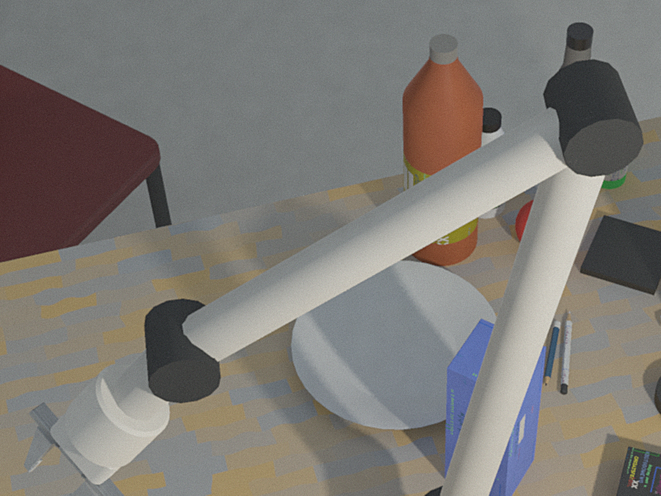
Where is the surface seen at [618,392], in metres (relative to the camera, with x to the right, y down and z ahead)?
(0.317, 0.159, 1.600)

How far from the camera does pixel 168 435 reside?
1.592 meters

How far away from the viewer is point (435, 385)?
1.612 metres

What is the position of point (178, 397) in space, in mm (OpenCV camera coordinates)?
(-117, 115, 1118)

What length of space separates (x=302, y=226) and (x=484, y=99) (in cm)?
134.9

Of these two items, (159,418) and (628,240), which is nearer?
(159,418)

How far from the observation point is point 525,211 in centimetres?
170.6

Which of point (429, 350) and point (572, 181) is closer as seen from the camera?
point (572, 181)

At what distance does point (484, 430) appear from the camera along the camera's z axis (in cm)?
124.5

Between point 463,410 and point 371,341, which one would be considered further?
point 371,341

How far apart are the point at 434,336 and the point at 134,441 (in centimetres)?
57.8

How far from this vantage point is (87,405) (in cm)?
115.2

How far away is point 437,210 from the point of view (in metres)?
1.024

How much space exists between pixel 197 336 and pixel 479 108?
580 millimetres

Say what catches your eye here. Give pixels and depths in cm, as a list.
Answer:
- bottle (441, 135): 156.3 cm
- pencil (566, 355): 162.6 cm

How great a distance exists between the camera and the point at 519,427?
1.429 meters

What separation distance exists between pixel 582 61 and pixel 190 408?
761mm

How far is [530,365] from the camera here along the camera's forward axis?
3.877 ft
